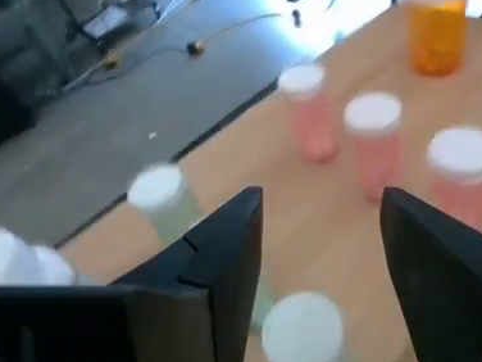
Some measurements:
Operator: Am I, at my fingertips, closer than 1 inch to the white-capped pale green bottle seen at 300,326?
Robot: nope
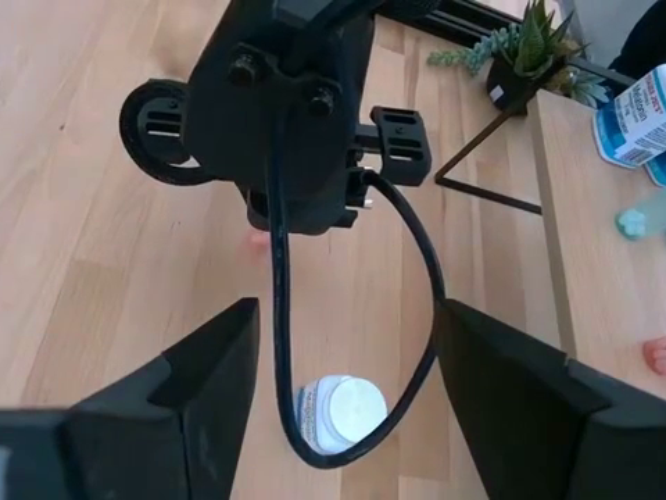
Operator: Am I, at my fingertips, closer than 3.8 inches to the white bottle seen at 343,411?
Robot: nope
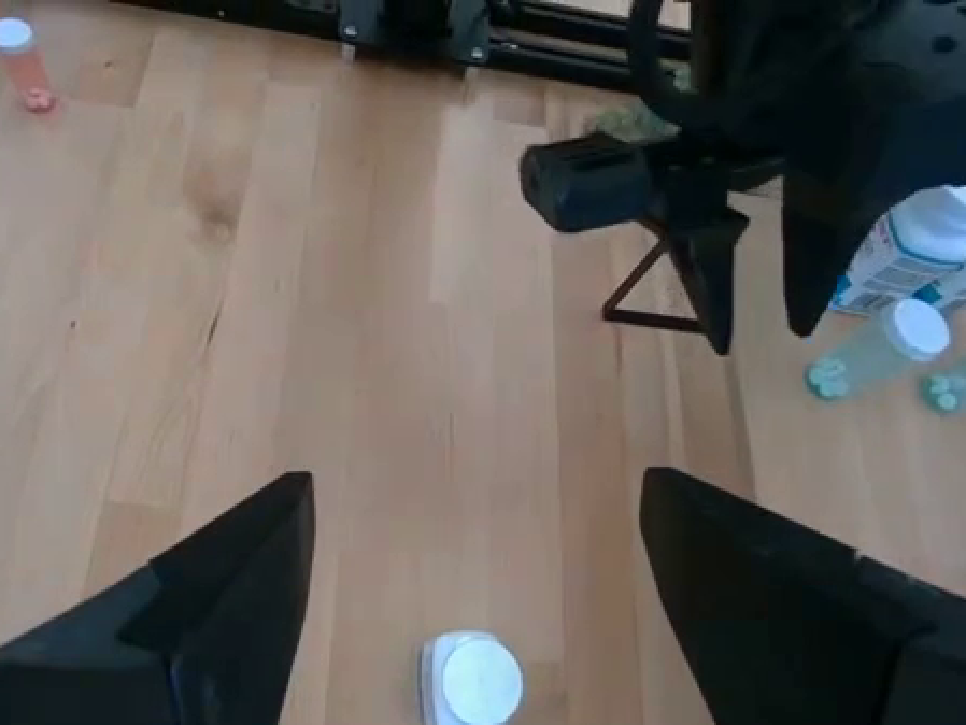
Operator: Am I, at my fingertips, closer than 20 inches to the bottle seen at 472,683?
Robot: yep
